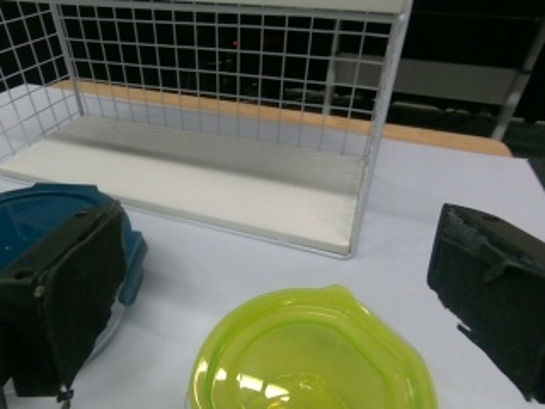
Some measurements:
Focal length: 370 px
<question>What's the distance to the surface at 268,316 from the camera position?
(A) 10.3 centimeters
(B) 19.8 centimeters</question>
<answer>B</answer>
<question>which is nearer, the surface at 273,254 or the surface at 155,307
(A) the surface at 155,307
(B) the surface at 273,254</question>
<answer>A</answer>
<question>the depth at the surface at 172,179?
(A) 38.3 centimeters
(B) 24.2 centimeters
(C) 15.3 centimeters
(D) 9.7 centimeters</question>
<answer>A</answer>
<question>Give the depth of the surface at 63,229 relative to the camera.
(A) 4.5 centimeters
(B) 7.4 centimeters</question>
<answer>B</answer>
<question>Check which of the surface at 423,36 and the surface at 259,171 is farther from the camera.
(A) the surface at 423,36
(B) the surface at 259,171</question>
<answer>A</answer>
